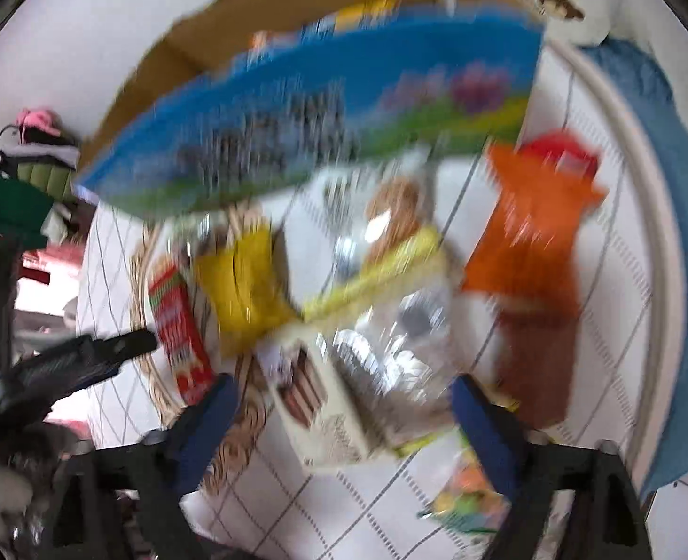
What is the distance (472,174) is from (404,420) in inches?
6.56

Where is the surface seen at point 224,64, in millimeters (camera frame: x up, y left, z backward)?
(288, 157, -282)

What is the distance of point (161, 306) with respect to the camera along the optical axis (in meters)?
0.24

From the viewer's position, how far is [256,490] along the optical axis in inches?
7.36

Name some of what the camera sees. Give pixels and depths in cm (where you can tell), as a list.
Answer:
- clear bag (394, 335)
- yellow packet (243, 283): 19.9 cm
- blue blanket (685, 241)
- cardboard box (309, 114): 14.1 cm
- beige biscuit box (318, 401): 17.2 cm
- orange packet (530, 241)

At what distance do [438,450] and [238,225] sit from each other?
224mm

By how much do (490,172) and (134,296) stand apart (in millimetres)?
354

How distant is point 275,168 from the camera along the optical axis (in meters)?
0.19

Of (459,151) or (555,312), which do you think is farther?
(459,151)

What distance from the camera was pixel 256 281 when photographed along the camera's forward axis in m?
0.20

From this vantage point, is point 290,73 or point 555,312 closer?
point 290,73

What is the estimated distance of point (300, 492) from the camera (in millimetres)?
174

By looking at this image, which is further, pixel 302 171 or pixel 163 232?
pixel 163 232

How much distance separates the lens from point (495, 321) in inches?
6.12

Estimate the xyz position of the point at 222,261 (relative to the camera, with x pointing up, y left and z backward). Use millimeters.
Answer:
(15, 95, -215)

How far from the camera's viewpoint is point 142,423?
0.24 meters

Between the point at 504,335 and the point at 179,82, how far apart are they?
420 mm

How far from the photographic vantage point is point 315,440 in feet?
0.56
